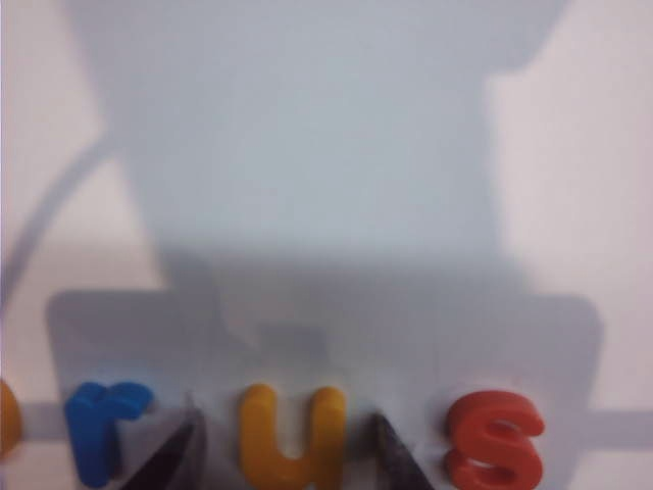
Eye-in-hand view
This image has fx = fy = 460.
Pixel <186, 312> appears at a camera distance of 0.093m.
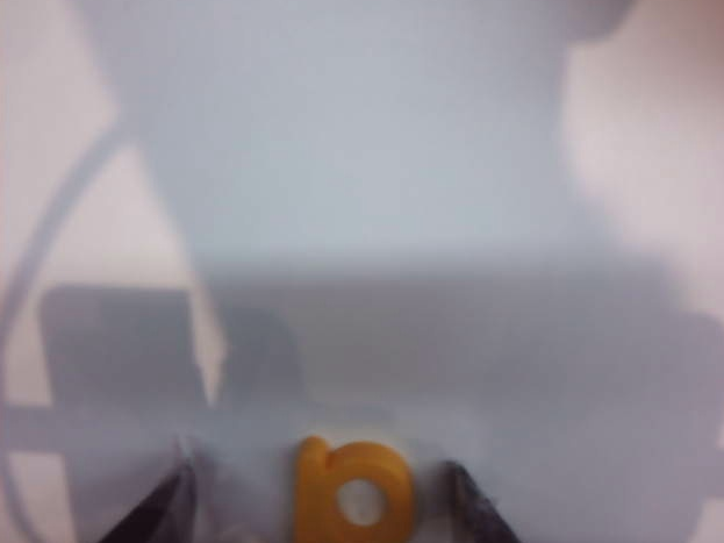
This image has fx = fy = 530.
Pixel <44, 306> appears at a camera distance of 0.102m.
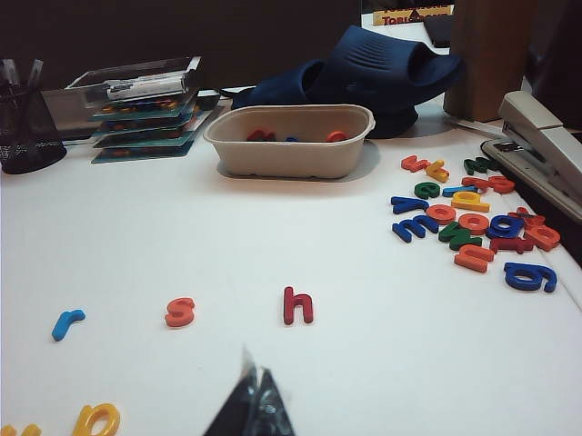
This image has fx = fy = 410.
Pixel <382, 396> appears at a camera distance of 0.232m.
